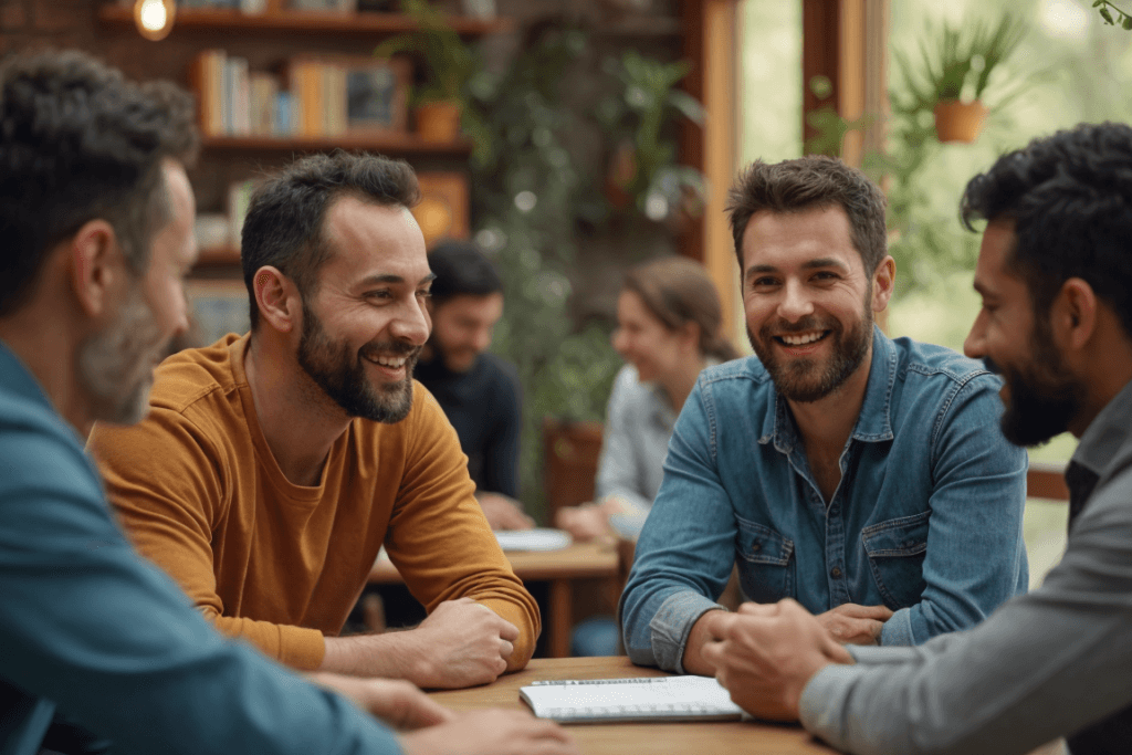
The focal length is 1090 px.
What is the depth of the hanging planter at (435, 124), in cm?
534.4
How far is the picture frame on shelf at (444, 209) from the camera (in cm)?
539.5
